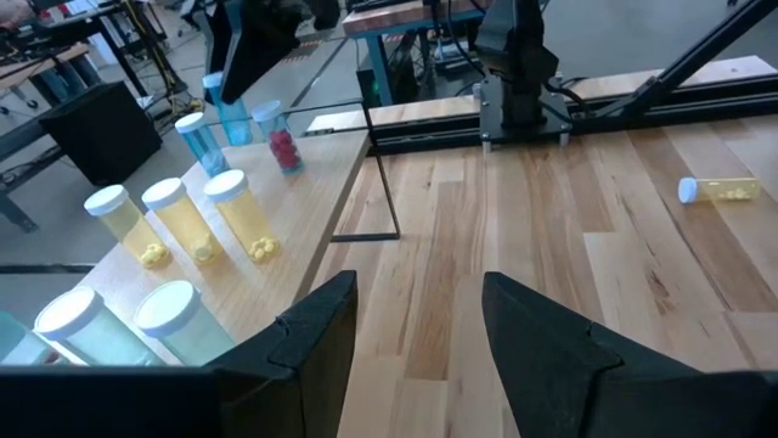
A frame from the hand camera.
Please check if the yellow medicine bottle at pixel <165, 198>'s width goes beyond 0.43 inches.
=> yes
